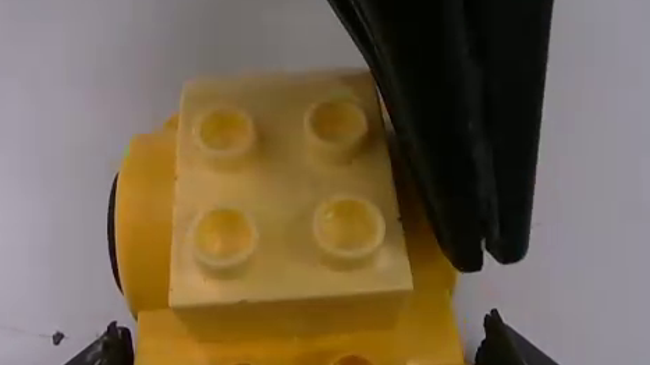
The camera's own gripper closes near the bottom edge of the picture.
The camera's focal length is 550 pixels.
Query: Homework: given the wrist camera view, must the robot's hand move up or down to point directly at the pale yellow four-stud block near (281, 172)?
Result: Up
